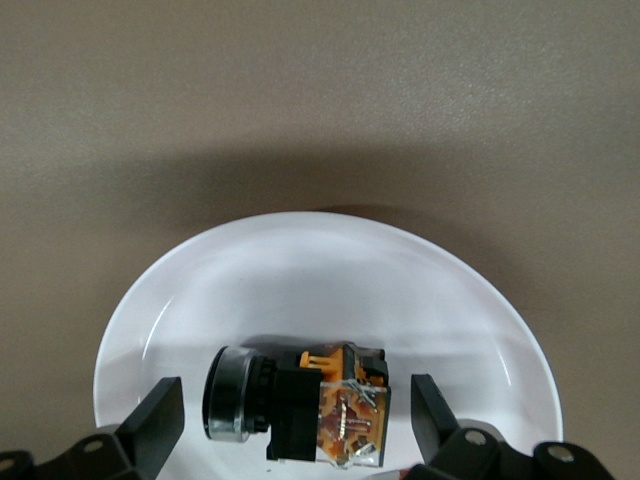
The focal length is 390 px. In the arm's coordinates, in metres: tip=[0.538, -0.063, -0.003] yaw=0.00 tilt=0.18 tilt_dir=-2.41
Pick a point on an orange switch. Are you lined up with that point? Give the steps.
Orange switch: pixel (301, 405)
Spot straight below the gripper: (296, 382)
Offset right in the image ~ 0.006 m
Offset up in the image ~ 0.007 m (measured parallel to the ground, though from here the point appears below the landing spot)
Image right, in the arm's axes = (cos(yaw), sin(yaw)) = (cos(0.00), sin(0.00)) = (1.000, 0.000)
Image up, in the arm's axes = (-sin(yaw), cos(yaw)) = (0.000, 1.000)
Move = offset right * image right + offset up * image up = 0.006 * (1.000, 0.000) + 0.007 * (0.000, 1.000) = (0.006, 0.007) m
New position = tip + move = (0.538, -0.063) + (0.006, 0.007) = (0.544, -0.056) m
Length of the move = sqrt(0.006**2 + 0.007**2) = 0.009 m
Lined up (within 0.02 m)? 0.009 < 0.02, so yes
